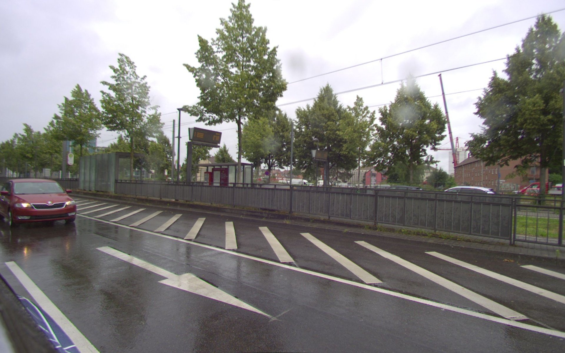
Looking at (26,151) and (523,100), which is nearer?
(523,100)

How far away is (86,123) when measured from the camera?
23847 mm

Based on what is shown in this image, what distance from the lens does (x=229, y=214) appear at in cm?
1102

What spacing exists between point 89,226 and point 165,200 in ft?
18.4

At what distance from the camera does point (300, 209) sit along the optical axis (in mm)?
9341

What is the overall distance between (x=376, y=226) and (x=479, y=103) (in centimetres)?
2523

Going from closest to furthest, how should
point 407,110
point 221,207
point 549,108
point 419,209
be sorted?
point 419,209, point 221,207, point 549,108, point 407,110

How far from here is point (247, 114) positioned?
11.0 meters

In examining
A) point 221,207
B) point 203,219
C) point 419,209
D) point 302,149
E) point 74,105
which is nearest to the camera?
point 419,209

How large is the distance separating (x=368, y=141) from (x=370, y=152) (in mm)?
16268

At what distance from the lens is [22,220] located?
352 inches

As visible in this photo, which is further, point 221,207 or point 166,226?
point 221,207

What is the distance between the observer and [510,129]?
2436cm

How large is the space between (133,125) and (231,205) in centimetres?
990

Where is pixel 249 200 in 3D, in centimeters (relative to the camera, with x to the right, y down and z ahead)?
(-104, 89, 1085)

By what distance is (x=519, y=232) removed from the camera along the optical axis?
5789 millimetres

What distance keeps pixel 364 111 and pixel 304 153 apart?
15115 millimetres

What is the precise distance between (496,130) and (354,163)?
13.7m

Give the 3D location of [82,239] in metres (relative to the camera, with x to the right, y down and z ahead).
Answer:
(-4.88, 1.57, 7.34)

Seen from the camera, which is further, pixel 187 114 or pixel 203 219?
pixel 187 114

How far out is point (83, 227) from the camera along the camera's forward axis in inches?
355

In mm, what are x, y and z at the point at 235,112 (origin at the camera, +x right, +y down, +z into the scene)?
(-1595, -2296, 11044)

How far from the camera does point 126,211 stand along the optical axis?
13093 mm
